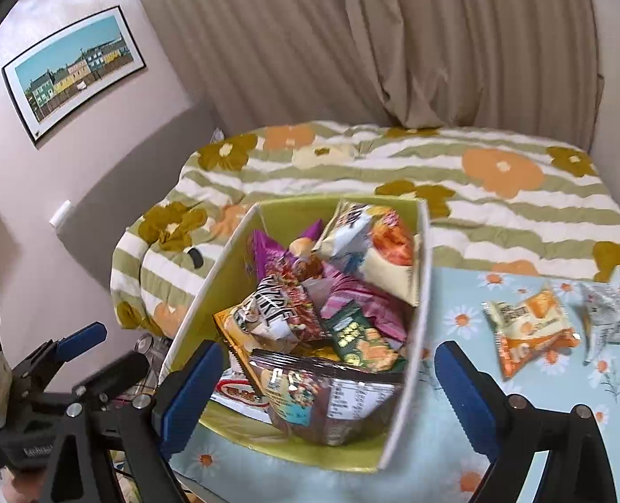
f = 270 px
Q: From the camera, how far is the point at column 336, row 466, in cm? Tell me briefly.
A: The range from the camera to the point at column 336, row 466 is 15.3cm.
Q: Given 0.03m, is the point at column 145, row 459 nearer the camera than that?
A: nope
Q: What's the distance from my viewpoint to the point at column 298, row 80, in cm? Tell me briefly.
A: From the lens, the point at column 298, row 80 is about 121.4cm away.
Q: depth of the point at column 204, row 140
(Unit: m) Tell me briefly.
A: Along the camera's viewing axis, the point at column 204, row 140 is 1.406m out.
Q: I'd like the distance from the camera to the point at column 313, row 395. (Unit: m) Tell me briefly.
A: The point at column 313, row 395 has a depth from the camera of 0.179m.
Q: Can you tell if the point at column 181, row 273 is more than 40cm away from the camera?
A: yep
